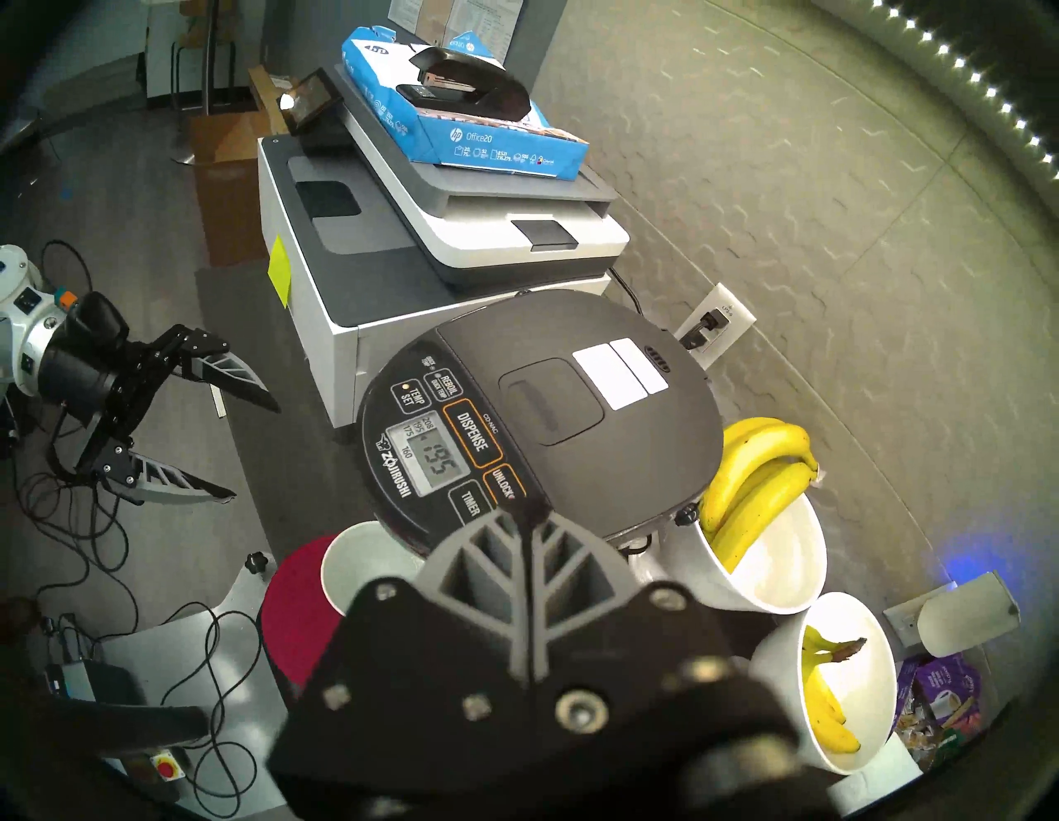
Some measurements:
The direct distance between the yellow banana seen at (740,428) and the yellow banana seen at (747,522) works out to 113mm.
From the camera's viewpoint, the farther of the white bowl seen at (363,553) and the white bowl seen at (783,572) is the white bowl seen at (783,572).
